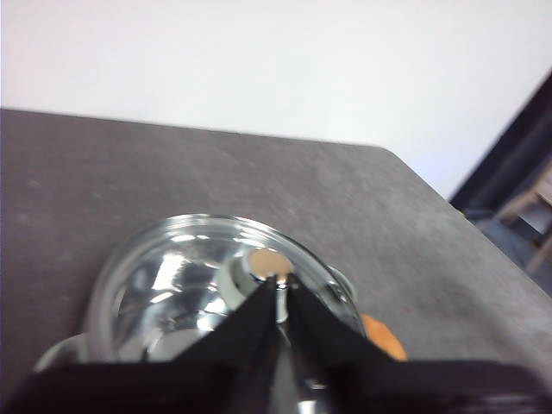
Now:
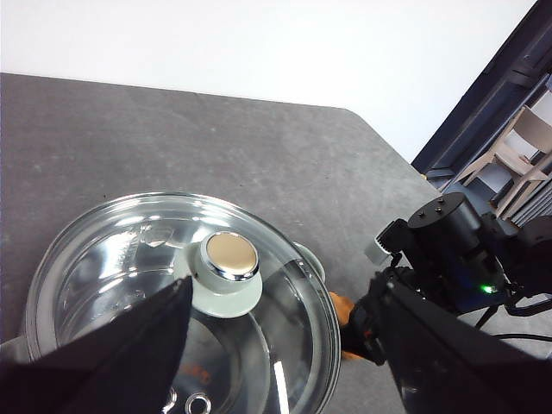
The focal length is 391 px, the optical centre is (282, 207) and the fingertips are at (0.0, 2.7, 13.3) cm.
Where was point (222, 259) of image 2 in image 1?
[261, 271]
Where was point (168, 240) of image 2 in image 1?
[211, 259]
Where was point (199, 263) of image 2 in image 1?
[240, 274]
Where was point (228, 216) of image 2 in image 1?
[265, 238]
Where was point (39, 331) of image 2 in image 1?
[100, 330]
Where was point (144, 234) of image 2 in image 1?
[191, 252]
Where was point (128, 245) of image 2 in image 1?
[176, 262]
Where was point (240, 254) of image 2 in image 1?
[277, 266]
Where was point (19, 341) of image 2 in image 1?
[81, 337]
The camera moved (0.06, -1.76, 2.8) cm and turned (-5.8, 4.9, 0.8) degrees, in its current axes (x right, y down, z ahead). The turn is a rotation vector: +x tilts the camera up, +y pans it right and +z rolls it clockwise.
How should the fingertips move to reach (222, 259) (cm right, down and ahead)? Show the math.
Same point in image 1: (261, 271)
Lens distortion: small
Corrected for the turn = (261, 271) rotated by (5.8, -4.9, -0.8) degrees = (228, 232)
Shift in y = 232 - 259 = -27 px
Pixels from centre = 232 - 207 = 25 px
Depth = (focal length · move down - pixels from centre · move ahead) / shift = (391 · (-1.76) - 25 · 2.8) / (-27) = (-688.16 - 70) / (-27) = -758.16 / (-27) = 28.1 cm
Right of the camera = (x - centre x) · depth / focal length = (222 - 282) · 28.1 / 391 = -4.3 cm
Down from the camera = (y - centre y) · depth / focal length = (259 - 207) · 28.1 / 391 = 3.7 cm
Offset = (right, down, depth) - fingertips = (-4.3, 3.7, 28.1) - (0.0, 2.7, 13.3) = (-4.3, 1.0, 14.8) cm
Would closing now pinch that exact spot? no
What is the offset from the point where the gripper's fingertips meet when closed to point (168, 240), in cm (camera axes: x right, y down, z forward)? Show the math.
Same point in image 1: (211, 259)
Lens distortion: small
Corrected for the turn = (211, 259) rotated by (5.8, -4.9, -0.8) degrees = (177, 221)
Shift in y = 221 - 240 = -19 px
Pixels from centre = 221 - 207 = 14 px
Depth = (focal length · move down - pixels from centre · move ahead) / shift = (391 · (-1.76) - 14 · 2.8) / (-19) = (-688.16 - 39.2) / (-19) = -727.36 / (-19) = 38.3 cm
Right of the camera = (x - centre x) · depth / focal length = (168 - 282) · 38.3 / 391 = -11.2 cm
Down from the camera = (y - centre y) · depth / focal length = (240 - 207) · 38.3 / 391 = 3.2 cm
Offset = (right, down, depth) - fingertips = (-11.2, 3.2, 38.3) - (0.0, 2.7, 13.3) = (-11.2, 0.5, 25.0) cm
Would closing now pinch that exact spot? no
